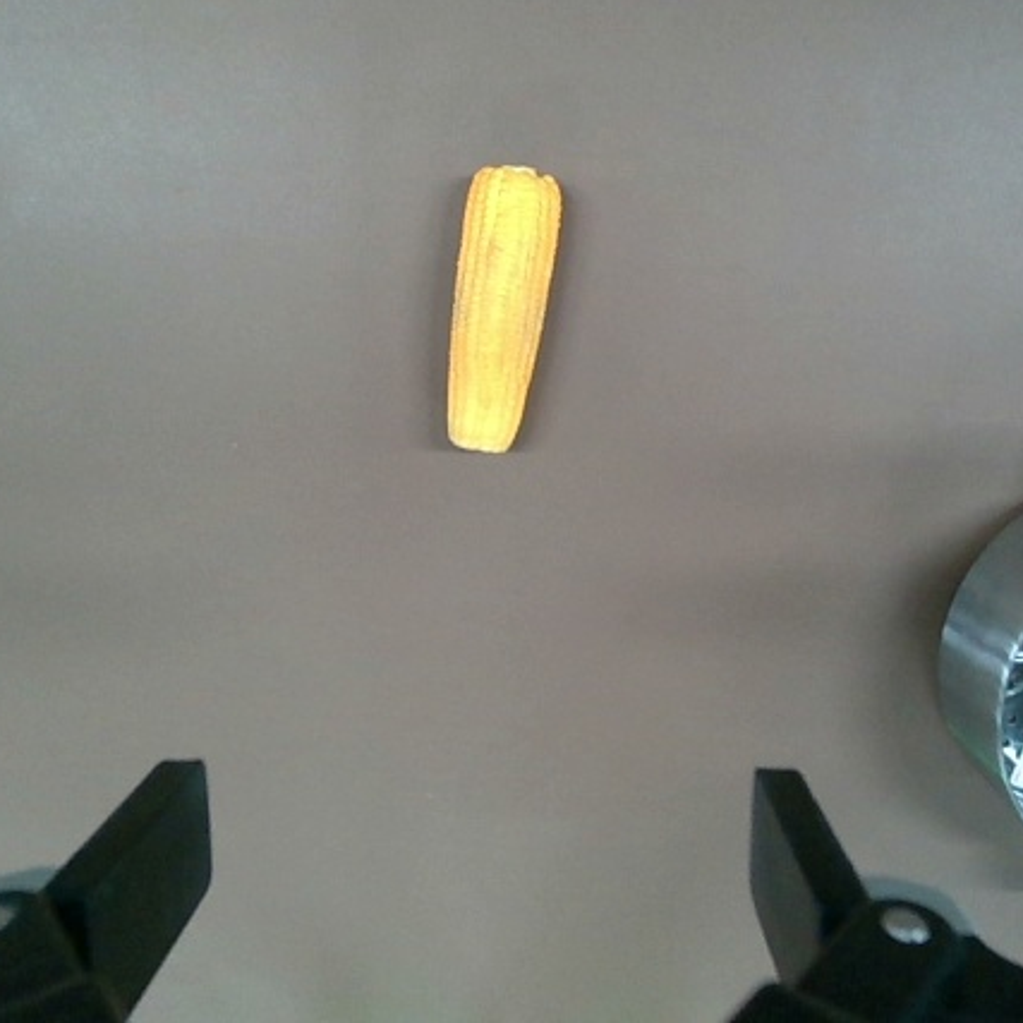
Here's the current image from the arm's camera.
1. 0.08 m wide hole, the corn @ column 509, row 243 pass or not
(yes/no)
Yes
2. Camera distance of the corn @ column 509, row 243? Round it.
Approx. 0.48 m
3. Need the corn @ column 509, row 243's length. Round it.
Approx. 0.15 m
